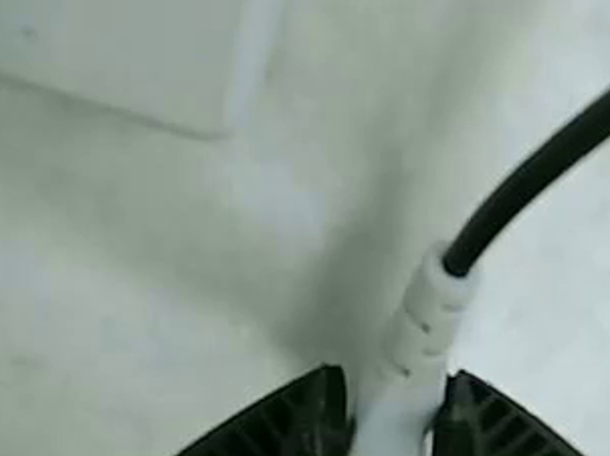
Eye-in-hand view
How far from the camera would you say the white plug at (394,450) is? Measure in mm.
~121 millimeters.
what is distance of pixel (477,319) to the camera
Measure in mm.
~120 millimeters.
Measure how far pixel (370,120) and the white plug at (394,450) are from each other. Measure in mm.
~45 millimeters.
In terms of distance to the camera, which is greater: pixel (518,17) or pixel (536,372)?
Pixel (536,372).
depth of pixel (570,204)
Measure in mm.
~109 millimeters.
